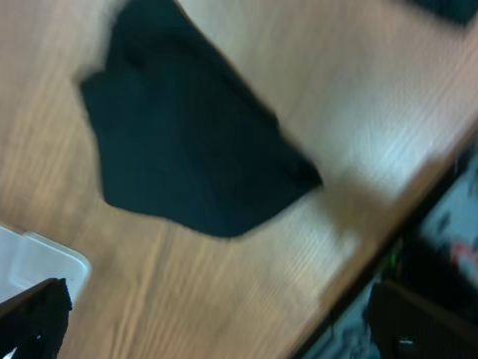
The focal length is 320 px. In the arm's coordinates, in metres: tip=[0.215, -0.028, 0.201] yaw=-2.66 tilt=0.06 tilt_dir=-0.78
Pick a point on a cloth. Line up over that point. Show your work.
Cloth: pixel (204, 170)
Going straight down, the gripper lands at: (224, 132)
Offset right in the image ≈ -0.018 m
Offset up in the image ≈ -0.036 m
Image right, in the arm's axes = (cos(yaw), sin(yaw)) = (cos(-2.66), sin(-2.66)) = (-0.886, -0.463)
Image up, in the arm's axes = (-sin(yaw), cos(yaw)) = (0.463, -0.886)
Move = offset right × image right + offset up × image up = -0.018 × (-0.886, -0.463) + (-0.036) × (0.463, -0.886) = (-0.001, 0.040) m
Target = tip + move = (0.215, -0.028) + (-0.001, 0.040) = (0.214, 0.012) m
Length of the move = √((-0.001)² + 0.040²) = 0.040 m
Already lined up (within 0.02 m)? 0.040 ≥ 0.02, so no
